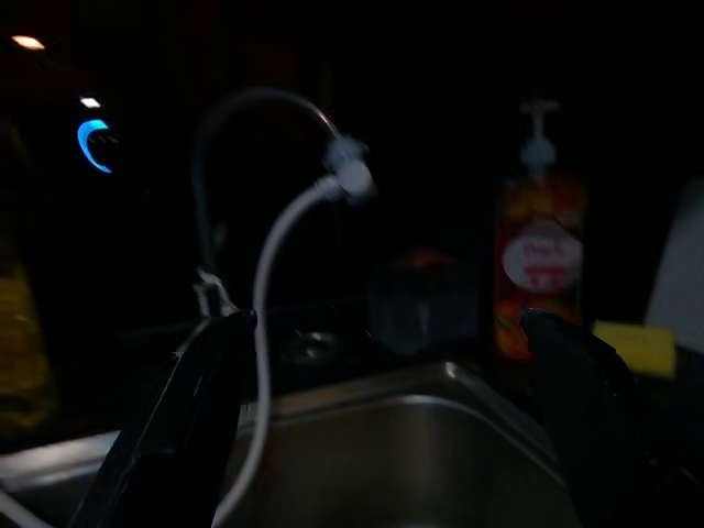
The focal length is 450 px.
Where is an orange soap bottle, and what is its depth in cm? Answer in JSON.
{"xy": [540, 264], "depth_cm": 44.3}
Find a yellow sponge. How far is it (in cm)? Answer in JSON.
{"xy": [634, 343], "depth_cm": 43.8}
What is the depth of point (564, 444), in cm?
8.4
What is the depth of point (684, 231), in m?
0.50
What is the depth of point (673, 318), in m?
0.50
